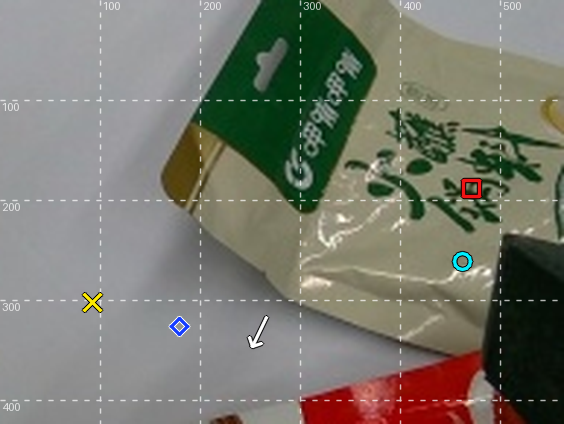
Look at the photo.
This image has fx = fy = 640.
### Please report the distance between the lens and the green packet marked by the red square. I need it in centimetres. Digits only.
21.3

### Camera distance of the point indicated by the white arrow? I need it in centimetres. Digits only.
18.7

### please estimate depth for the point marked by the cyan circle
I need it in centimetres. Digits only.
19.4

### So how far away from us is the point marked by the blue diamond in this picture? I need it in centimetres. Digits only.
18.6

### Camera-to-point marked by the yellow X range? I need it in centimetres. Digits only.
18.6

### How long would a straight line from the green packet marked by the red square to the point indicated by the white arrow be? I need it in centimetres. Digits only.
8.5

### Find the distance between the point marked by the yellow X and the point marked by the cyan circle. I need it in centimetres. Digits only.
10.9

